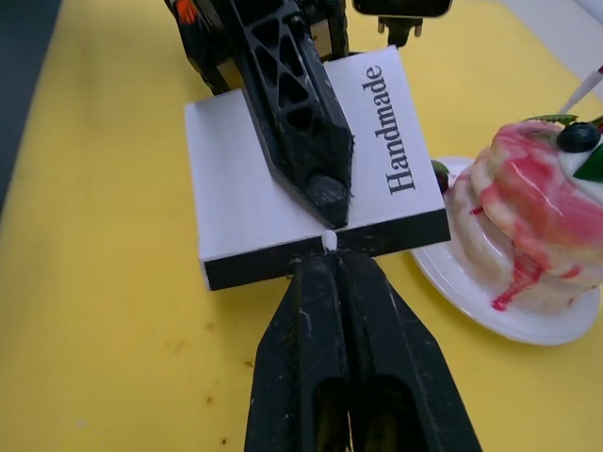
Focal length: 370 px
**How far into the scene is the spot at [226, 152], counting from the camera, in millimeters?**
133 mm

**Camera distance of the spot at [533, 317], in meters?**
0.177 m

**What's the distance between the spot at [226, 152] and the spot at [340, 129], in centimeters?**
4.3 cm

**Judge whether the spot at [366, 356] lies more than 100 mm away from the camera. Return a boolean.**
false

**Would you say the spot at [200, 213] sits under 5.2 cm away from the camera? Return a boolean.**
false

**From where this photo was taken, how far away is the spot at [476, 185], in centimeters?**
17.7 cm

